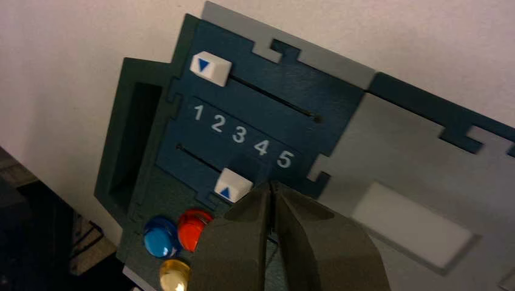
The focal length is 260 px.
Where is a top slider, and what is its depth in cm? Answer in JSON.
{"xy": [210, 68], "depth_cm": 13.3}
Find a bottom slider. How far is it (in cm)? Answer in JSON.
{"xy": [233, 185], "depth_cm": 14.3}
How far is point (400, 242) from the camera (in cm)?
13.0
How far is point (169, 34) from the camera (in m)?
0.254
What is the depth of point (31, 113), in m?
0.358
